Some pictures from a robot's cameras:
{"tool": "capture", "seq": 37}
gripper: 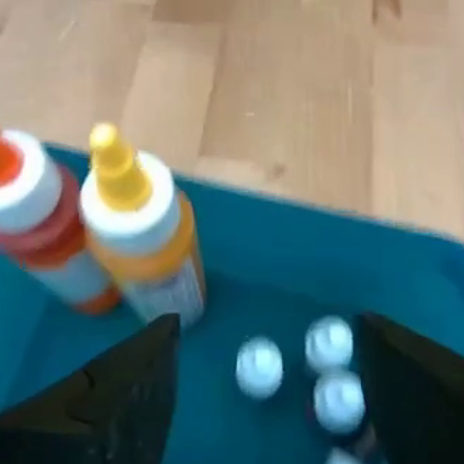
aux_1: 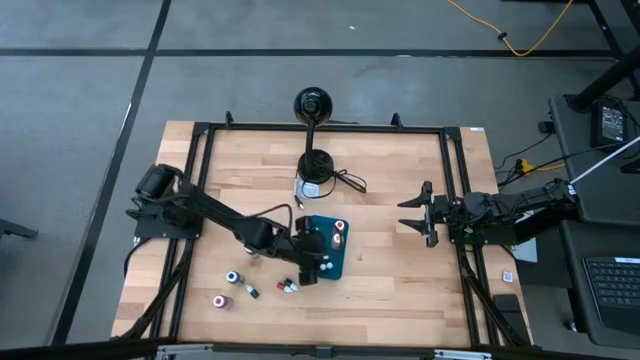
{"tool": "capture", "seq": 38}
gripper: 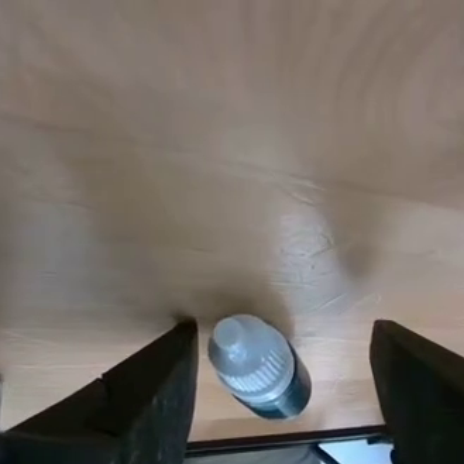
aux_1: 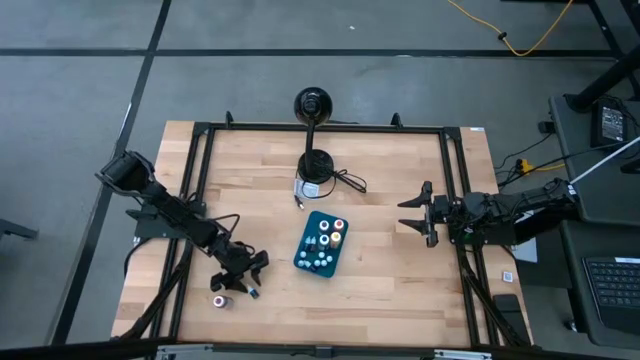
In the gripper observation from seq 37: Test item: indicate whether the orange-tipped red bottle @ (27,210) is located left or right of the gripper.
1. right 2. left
2
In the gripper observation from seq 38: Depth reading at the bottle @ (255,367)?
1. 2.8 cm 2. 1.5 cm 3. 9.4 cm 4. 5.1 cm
3
